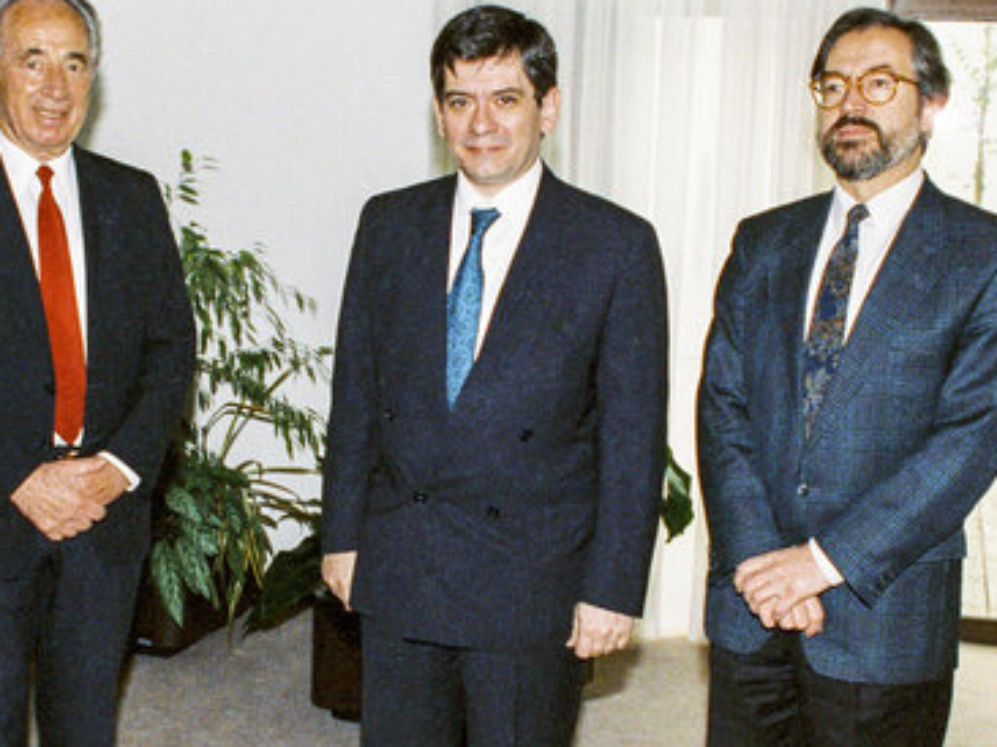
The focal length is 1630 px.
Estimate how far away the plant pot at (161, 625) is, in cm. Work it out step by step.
Edge pixels: (133, 620), (227, 620)
Physical size ≈ 29.6 cm
Size in the image = 227 - 133 = 94 px
Distance from the camera = focal length * physical size / size in the image = 1630 * 29.6 / 94 = 513.3 cm
